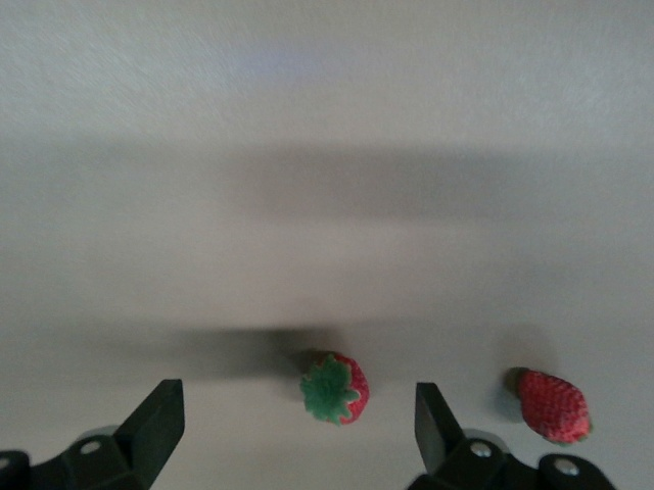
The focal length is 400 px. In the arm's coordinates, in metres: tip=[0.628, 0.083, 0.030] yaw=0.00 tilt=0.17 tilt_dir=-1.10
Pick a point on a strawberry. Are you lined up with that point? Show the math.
Strawberry: pixel (334, 385)
Going straight down, the gripper lands at: (301, 348)
Offset right in the image: about 0.014 m
Offset up in the image: about -0.008 m
Image right, in the arm's axes = (cos(yaw), sin(yaw)) = (cos(0.00), sin(0.00)) = (1.000, 0.000)
Image up, in the arm's axes = (-sin(yaw), cos(yaw)) = (0.000, 1.000)
Move = offset right * image right + offset up * image up = 0.014 * (1.000, 0.000) + (-0.008) * (0.000, 1.000) = (0.014, -0.008) m
Goal = tip + move = (0.628, 0.083) + (0.014, -0.008) = (0.642, 0.075) m
Distance to move = sqrt(0.014^2 + (-0.008)^2) = 0.016 m
Lined up (within 0.02 m)? 0.016 < 0.02, so yes
